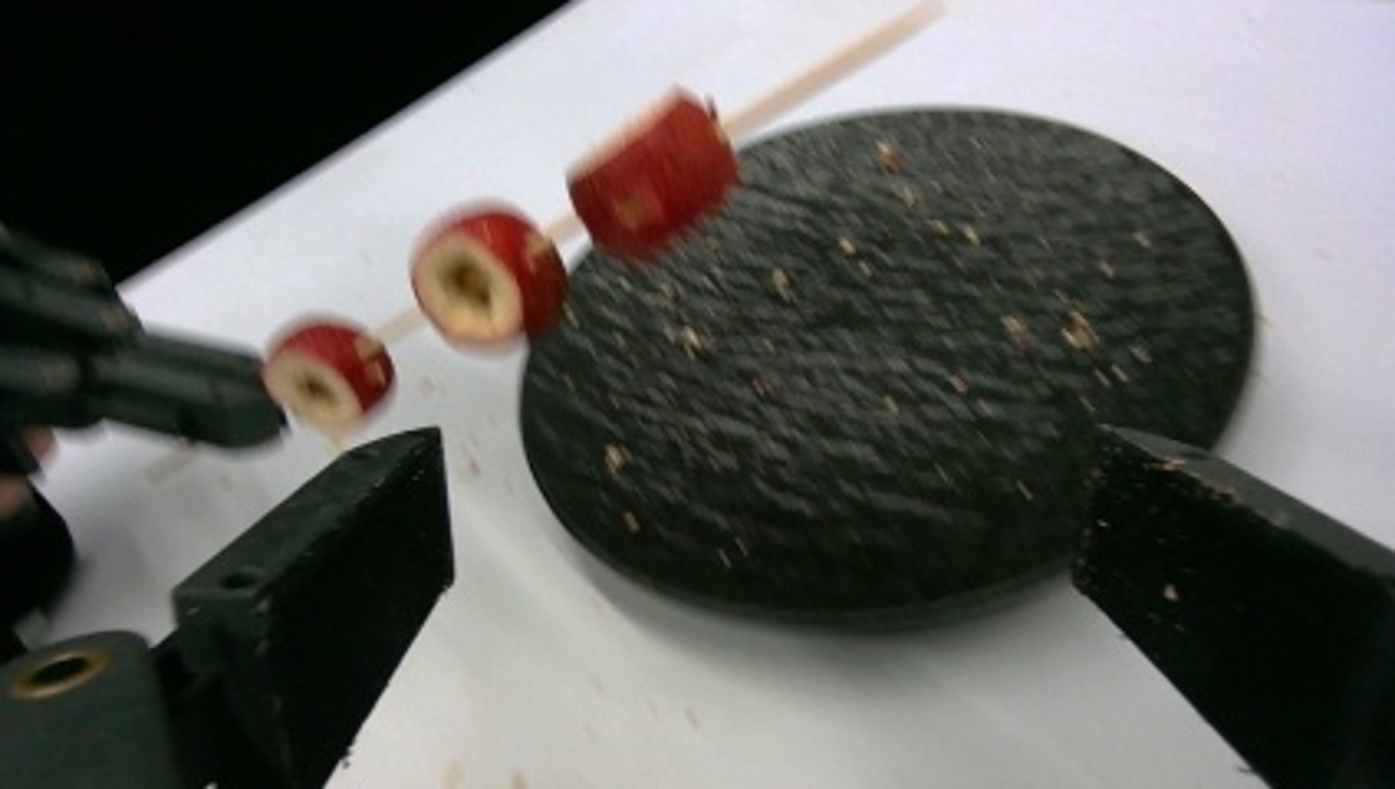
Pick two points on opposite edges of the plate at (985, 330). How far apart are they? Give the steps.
True span ~ 19.7 cm
Opposite edges: (541, 486), (1229, 241)
Span in the image = sqrt((1229 - 541)**2 + (486 - 241)**2) = 730 px
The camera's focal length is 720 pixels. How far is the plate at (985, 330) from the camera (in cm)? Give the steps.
Distance = focal length * true span / span in the image = 720 * 19.7 / 730 = 19.4 cm
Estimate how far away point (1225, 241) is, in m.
0.19
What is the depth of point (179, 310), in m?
0.41
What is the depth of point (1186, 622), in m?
0.07
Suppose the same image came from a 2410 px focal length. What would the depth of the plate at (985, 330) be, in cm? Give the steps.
Distance = focal length * true span / span in the image = 2410 * 19.7 / 730 = 65.0 cm
